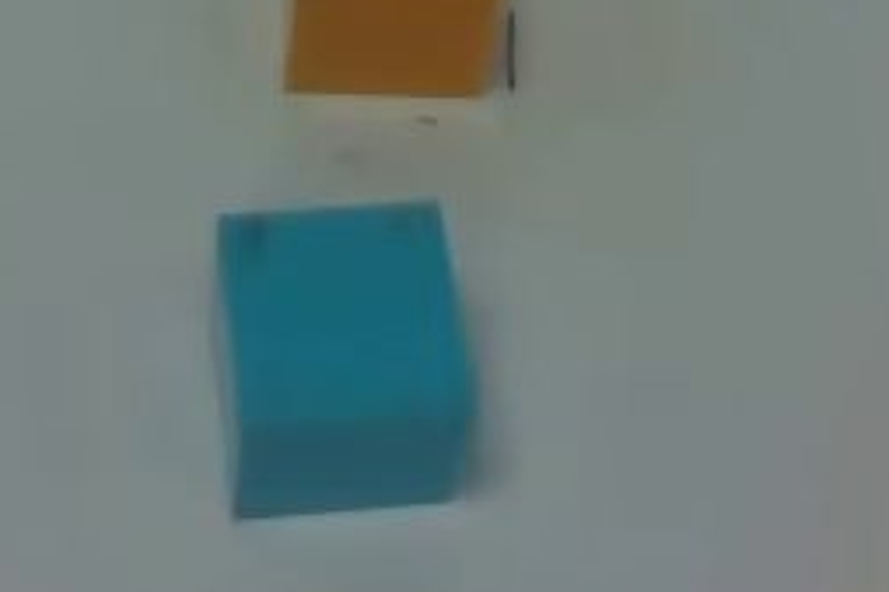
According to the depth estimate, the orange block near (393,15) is 415 mm from the camera.
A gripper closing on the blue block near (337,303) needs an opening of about 41 mm.
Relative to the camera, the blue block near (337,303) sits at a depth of 364 mm.
